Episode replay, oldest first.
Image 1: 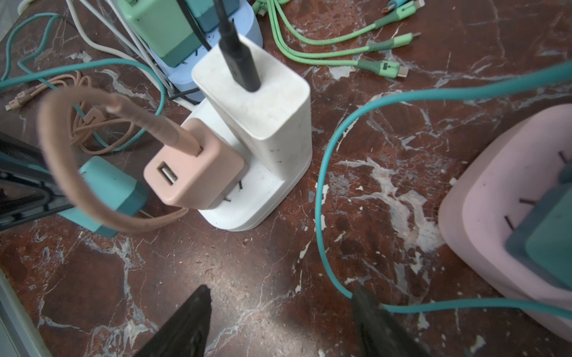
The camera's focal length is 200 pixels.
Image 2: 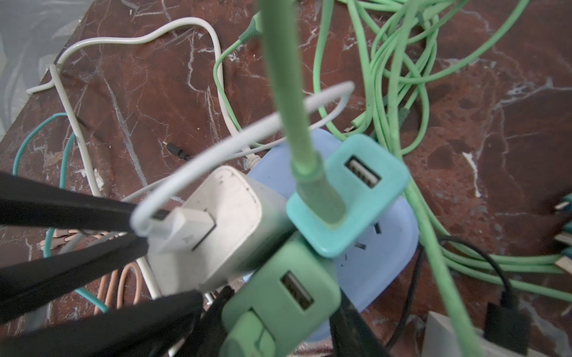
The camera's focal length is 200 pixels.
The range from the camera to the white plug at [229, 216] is 68 mm.
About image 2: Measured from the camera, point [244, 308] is 72 mm away.
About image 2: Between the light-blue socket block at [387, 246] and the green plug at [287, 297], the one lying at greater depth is the light-blue socket block.
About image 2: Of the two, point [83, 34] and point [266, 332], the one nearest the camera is point [266, 332].
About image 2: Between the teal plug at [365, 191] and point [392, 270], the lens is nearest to the teal plug at [365, 191].
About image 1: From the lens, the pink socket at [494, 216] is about 104 mm away.
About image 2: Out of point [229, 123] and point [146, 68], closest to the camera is point [229, 123].
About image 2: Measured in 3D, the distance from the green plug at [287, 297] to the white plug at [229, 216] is 33 mm.
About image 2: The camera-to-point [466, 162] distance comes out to 127 mm.
